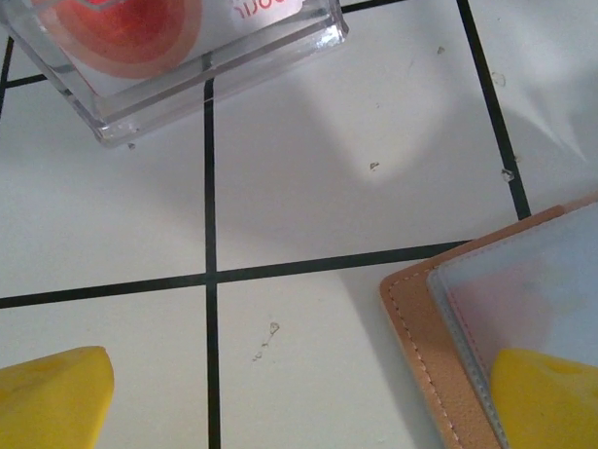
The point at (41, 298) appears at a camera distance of 13.6 cm.
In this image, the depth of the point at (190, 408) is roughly 11.6 cm.
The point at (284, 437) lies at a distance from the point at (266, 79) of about 12.3 cm.
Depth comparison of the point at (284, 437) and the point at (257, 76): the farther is the point at (257, 76).
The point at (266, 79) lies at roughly 14.7 cm from the camera.
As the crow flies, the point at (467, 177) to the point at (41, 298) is 15.3 cm.
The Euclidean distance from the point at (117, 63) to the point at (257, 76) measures 5.1 cm.
